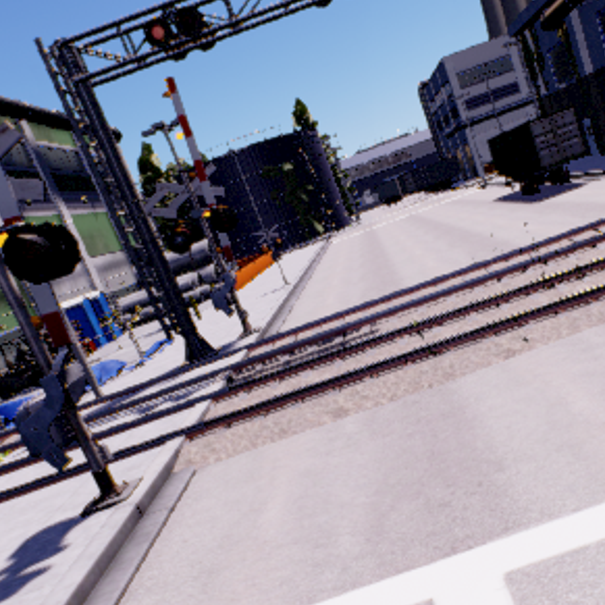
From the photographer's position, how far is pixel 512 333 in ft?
34.2

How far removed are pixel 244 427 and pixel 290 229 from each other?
68.0m

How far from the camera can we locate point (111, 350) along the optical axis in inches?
1368

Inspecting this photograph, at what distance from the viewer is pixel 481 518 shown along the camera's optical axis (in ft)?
18.5

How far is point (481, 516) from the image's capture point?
18.6ft

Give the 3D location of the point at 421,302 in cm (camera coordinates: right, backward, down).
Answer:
(284, -1533, 4)

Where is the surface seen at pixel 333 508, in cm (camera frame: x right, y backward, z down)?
(37, -708, 225)

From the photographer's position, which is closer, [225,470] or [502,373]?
[502,373]

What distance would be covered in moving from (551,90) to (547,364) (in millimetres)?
43430

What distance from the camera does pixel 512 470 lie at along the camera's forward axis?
6.26 meters

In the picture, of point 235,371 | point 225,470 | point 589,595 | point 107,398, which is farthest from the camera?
point 107,398

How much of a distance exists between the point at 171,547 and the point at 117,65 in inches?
542

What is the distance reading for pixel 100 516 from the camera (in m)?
9.07

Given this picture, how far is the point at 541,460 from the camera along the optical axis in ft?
20.4

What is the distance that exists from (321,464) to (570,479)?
360 cm

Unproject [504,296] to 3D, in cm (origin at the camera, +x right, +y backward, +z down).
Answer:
(401, -1268, -10)

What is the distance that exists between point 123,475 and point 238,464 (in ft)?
6.60

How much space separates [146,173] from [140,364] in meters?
61.1

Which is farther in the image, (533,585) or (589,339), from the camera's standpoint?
(589,339)

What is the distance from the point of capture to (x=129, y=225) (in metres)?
19.5

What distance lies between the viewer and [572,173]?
3496 centimetres

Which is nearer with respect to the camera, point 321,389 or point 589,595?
point 589,595

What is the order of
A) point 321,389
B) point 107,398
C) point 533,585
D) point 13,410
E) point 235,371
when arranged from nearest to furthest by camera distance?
point 533,585
point 321,389
point 235,371
point 107,398
point 13,410
